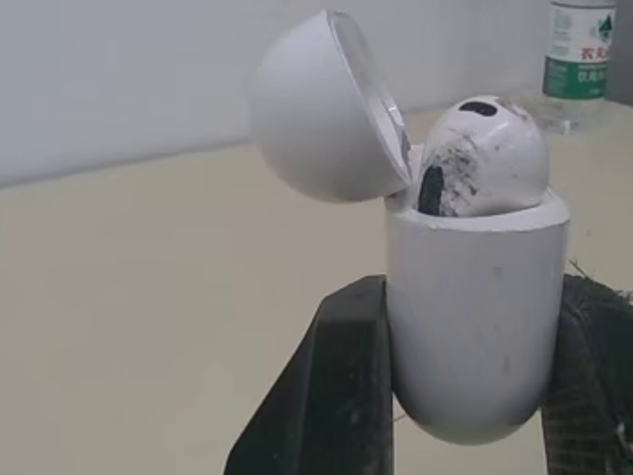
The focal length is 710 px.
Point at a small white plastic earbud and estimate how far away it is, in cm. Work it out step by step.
Pixel: (486, 153)
Edge pixels: (422, 156), (547, 156)
Apparent span = 547 - 422 = 125 px
Physical span: about 1.4 cm
Depth = focal length * physical span / apparent span = 710 * 1.4 / 125 = 8.0 cm
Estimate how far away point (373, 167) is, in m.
0.074
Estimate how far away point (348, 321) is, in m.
0.077
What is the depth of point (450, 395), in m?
0.078
